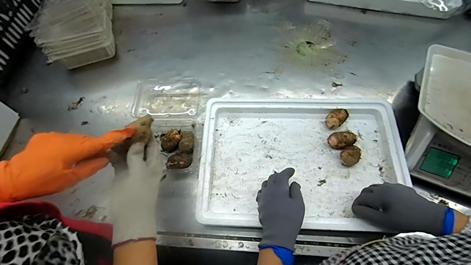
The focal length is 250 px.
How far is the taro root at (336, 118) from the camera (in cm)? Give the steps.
Opposite edges: (326, 126), (345, 109)
Physical span ~ 6.3 cm
Apparent span = sqrt((345 - 326)**2 + (126 - 109)**2) = 25 px
Distance = focal length * physical span / apparent span = 250 * 6.3 / 25 = 63.0 cm
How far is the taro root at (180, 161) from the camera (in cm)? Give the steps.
Opposite edges: (166, 161), (192, 161)
Physical span ~ 6.1 cm
Apparent span = 192 - 166 = 26 px
Distance = focal length * physical span / apparent span = 250 * 6.1 / 26 = 58.7 cm
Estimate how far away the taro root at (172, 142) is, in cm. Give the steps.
Opposite edges: (171, 130), (171, 152)
Physical span ~ 5.5 cm
Apparent span = 152 - 130 = 22 px
Distance = focal length * physical span / apparent span = 250 * 5.5 / 22 = 62.5 cm
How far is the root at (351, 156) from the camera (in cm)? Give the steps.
Opposite edges: (350, 145), (350, 166)
Physical span ~ 4.8 cm
Apparent span = 166 - 145 = 21 px
Distance = focal length * physical span / apparent span = 250 * 4.8 / 21 = 57.1 cm
